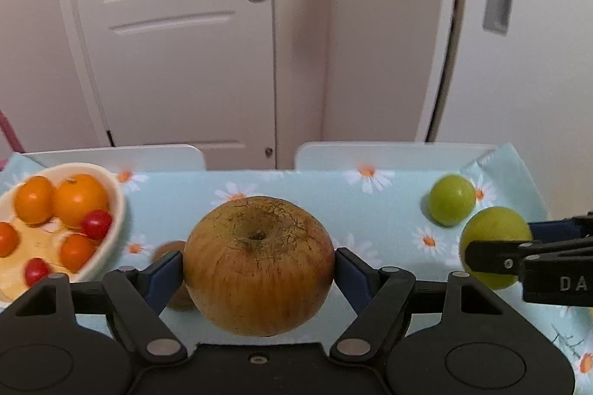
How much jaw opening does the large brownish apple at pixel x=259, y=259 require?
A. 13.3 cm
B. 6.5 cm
B.
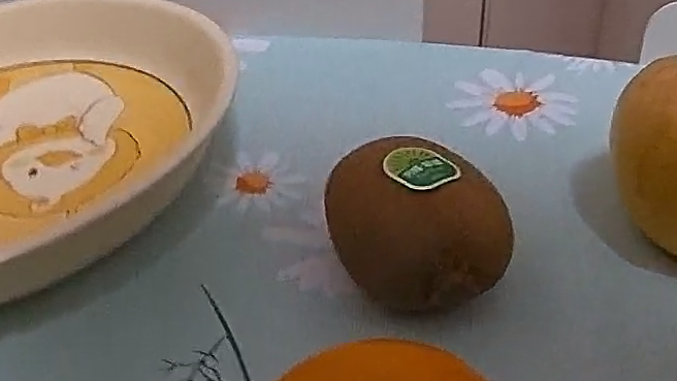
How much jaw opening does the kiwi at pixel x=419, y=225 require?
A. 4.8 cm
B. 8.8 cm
A.
